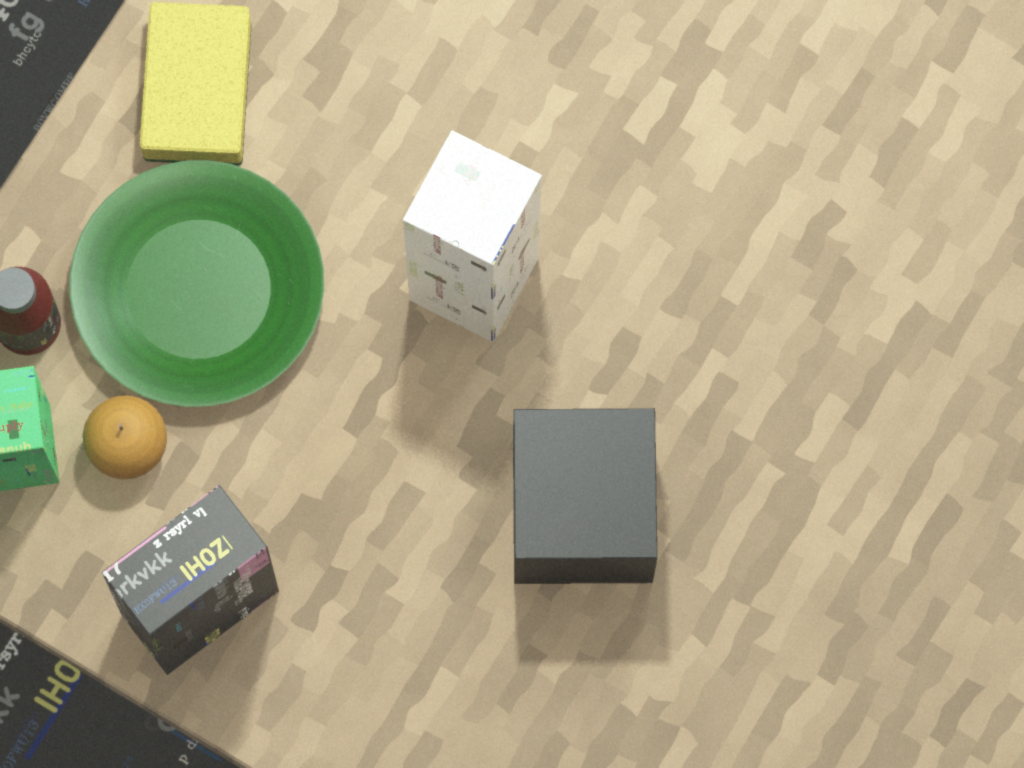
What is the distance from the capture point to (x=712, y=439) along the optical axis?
9.965 ft

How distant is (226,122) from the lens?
10.027 ft

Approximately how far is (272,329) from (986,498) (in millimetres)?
531

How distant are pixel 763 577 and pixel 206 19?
0.576 metres

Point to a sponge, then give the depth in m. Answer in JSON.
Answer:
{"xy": [195, 83], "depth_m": 3.063}

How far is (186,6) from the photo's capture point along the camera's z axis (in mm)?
3077

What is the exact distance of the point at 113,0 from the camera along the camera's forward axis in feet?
13.387

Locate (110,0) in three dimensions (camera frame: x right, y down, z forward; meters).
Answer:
(-0.390, -0.373, 4.080)

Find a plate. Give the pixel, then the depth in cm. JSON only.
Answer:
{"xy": [196, 283], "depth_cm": 305.9}

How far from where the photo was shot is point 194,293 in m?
3.058

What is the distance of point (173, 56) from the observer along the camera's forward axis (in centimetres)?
306.8

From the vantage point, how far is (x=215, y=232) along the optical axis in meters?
3.069

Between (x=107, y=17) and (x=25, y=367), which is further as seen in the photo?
(x=107, y=17)

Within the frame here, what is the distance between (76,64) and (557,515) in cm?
128.7

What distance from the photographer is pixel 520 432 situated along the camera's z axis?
2.943 meters

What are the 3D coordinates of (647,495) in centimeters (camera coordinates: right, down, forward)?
(9.5, 7.8, 293.3)

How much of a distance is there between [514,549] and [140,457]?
278mm
